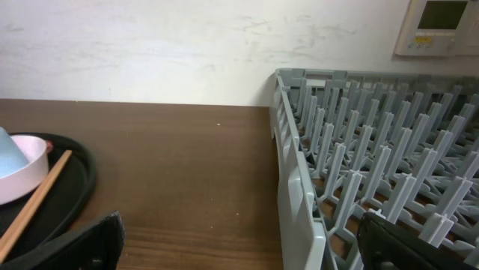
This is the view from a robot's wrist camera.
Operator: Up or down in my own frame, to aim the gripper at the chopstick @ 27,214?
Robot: down
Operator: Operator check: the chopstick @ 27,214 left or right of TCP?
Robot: left
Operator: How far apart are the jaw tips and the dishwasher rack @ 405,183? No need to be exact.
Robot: approx. 22 cm
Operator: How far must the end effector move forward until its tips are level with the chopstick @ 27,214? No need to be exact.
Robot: approx. 15 cm
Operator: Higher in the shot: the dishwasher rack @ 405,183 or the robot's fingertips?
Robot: the dishwasher rack @ 405,183
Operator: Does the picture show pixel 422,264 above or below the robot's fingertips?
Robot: below
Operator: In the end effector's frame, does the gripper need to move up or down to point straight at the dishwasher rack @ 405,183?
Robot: down
